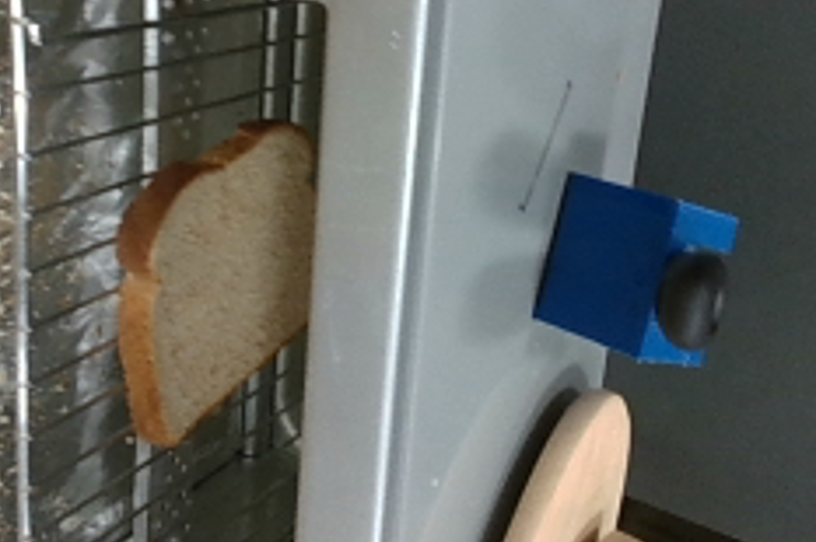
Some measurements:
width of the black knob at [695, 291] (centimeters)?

1.6 cm.

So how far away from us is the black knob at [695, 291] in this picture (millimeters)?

256 mm.

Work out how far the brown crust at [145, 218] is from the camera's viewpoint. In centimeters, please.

34.0 cm.

